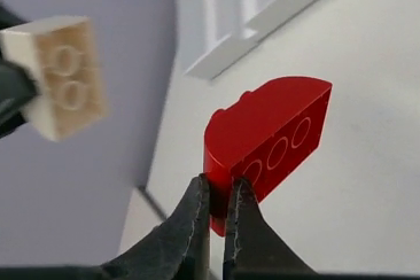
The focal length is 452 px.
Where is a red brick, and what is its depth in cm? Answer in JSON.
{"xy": [268, 148], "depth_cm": 14.7}
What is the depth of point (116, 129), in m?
0.789
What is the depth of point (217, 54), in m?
0.558
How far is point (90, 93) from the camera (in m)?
0.191
